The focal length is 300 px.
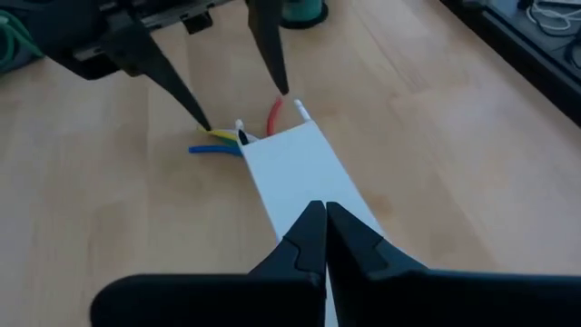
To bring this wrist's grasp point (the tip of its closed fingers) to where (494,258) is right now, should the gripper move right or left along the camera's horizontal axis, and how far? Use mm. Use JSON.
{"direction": "right", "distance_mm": 118}

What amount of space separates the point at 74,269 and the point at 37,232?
0.050 meters

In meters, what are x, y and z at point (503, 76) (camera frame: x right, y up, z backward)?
(0.197, 0.084, -0.276)

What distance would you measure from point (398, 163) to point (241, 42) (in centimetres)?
22.4

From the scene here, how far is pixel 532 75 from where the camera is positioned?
0.266 meters

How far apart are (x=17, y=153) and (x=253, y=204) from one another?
0.758 feet

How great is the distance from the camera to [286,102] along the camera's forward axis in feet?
0.912

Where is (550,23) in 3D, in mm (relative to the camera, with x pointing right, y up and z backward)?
(250, 139, -287)

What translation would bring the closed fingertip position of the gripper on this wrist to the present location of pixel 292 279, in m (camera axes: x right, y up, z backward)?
(-0.011, 0.005, 0.073)

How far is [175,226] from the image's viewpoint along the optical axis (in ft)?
0.711

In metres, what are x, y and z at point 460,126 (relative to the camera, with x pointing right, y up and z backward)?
(0.140, 0.033, -0.248)

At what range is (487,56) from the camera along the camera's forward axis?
293 millimetres

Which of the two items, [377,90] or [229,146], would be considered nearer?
[229,146]

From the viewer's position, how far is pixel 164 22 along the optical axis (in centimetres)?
19.9

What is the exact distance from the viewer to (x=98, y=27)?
0.173 m

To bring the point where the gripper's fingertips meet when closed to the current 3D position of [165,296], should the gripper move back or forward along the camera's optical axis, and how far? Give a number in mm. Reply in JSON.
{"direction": "back", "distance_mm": 73}

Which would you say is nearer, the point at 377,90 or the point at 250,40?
the point at 377,90

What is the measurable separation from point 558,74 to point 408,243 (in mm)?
204

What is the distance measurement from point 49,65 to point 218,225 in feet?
1.008

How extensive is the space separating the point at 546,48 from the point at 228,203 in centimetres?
31.4

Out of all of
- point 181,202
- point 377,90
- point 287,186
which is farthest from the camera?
point 377,90

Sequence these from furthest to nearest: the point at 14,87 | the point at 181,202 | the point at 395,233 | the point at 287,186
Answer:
the point at 14,87 > the point at 181,202 > the point at 395,233 > the point at 287,186

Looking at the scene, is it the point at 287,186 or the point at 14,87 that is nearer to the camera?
the point at 287,186

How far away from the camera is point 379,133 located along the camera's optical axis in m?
0.250

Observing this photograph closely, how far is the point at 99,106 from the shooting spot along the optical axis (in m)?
0.296

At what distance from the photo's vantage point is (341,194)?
0.525ft

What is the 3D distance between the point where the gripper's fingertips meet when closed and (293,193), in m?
0.057
